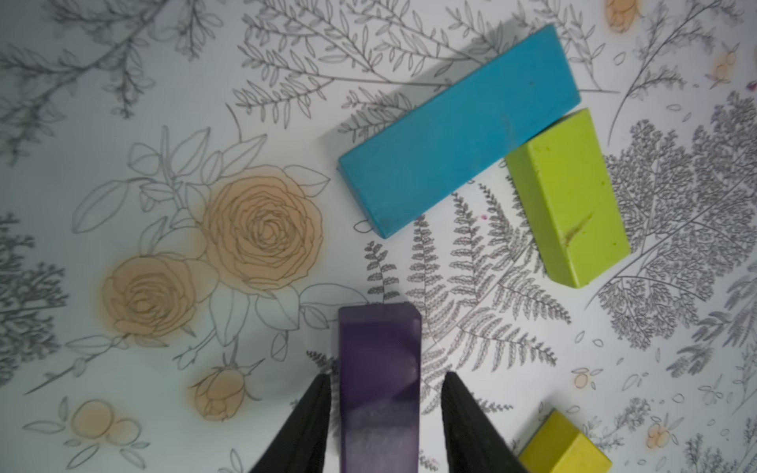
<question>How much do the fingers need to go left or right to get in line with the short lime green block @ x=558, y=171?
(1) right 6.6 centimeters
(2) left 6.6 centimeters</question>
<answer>1</answer>
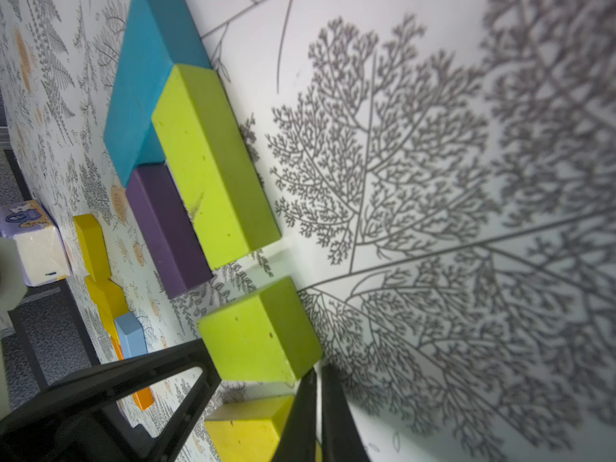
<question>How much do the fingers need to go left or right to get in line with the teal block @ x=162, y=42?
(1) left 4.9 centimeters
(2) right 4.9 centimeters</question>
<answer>1</answer>
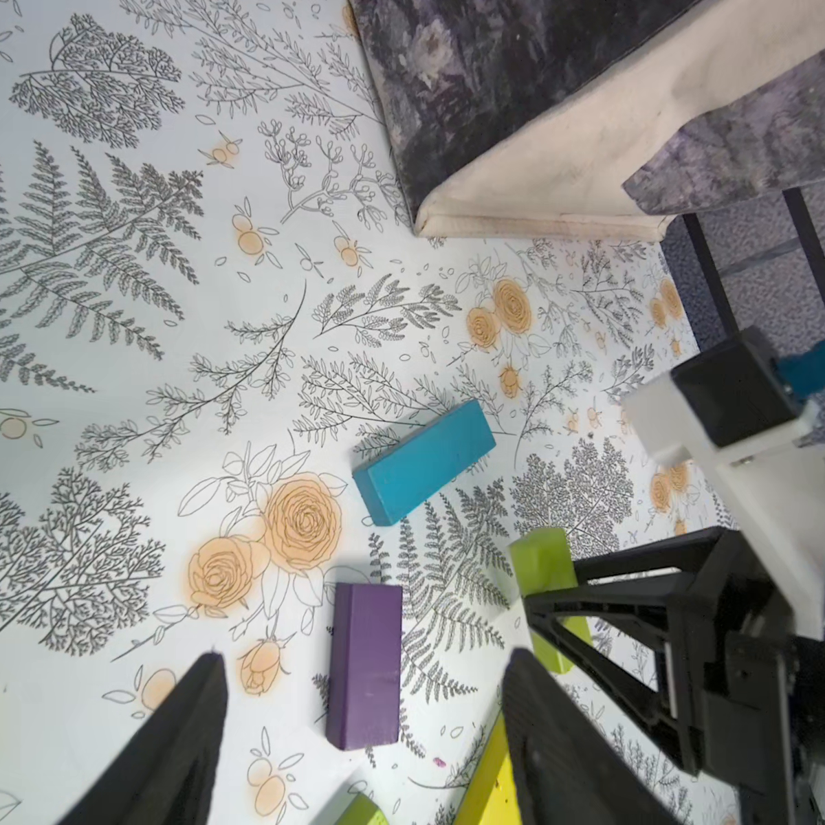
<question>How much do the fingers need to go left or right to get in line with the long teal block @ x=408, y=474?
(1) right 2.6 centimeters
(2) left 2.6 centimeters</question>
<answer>1</answer>
